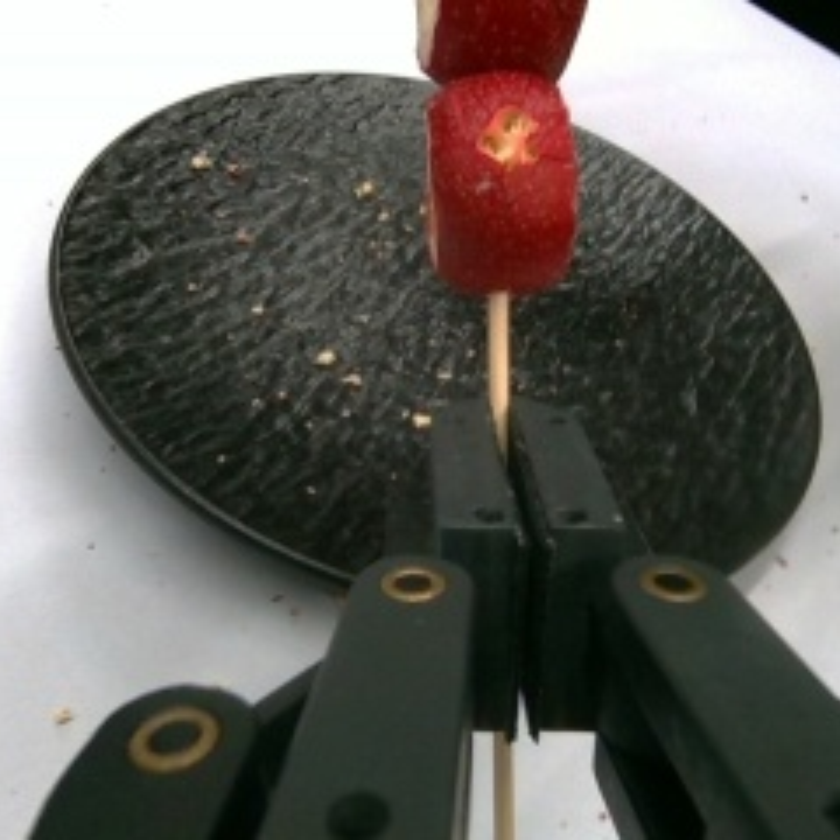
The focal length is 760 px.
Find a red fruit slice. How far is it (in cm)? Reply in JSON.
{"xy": [498, 173], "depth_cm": 8.9}
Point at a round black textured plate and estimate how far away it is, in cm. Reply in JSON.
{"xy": [274, 341], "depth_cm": 19.2}
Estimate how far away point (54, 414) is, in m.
0.18
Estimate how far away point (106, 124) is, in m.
0.25
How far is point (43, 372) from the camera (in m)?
0.18
